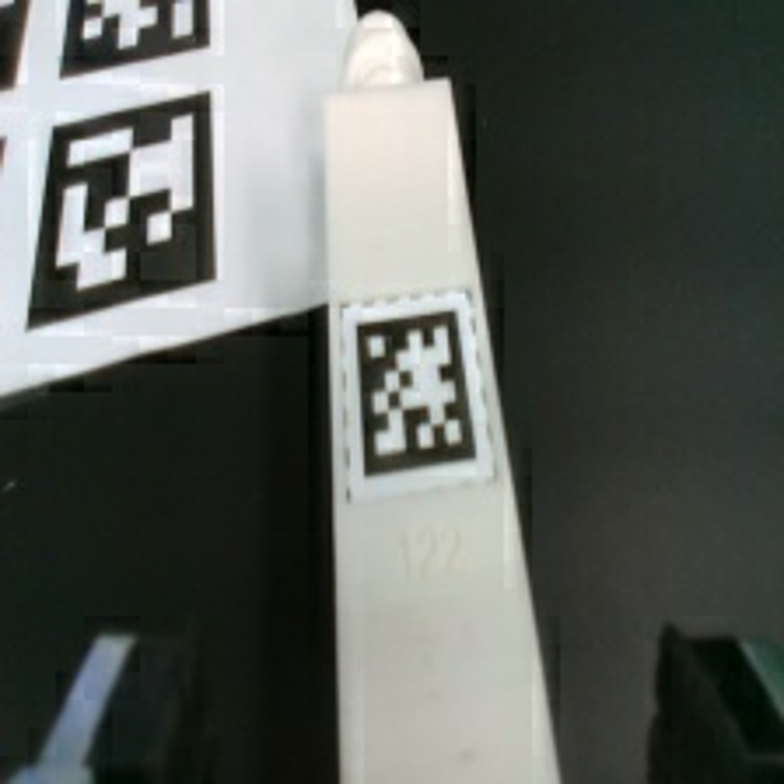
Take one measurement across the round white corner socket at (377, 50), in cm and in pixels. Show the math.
Real span ≈ 1.8 cm
Edge pixels: (348, 50), (414, 50)
Apparent span = 414 - 348 = 66 px
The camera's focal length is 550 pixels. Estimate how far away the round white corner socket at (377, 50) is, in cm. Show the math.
Depth = focal length * real span / apparent span = 550 * 1.8 / 66 = 15.0 cm
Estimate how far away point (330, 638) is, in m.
0.115
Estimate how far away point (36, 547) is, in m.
0.122
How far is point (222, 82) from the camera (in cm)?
18.2
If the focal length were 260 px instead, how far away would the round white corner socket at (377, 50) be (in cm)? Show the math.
Depth = focal length * real span / apparent span = 260 * 1.8 / 66 = 7.1 cm
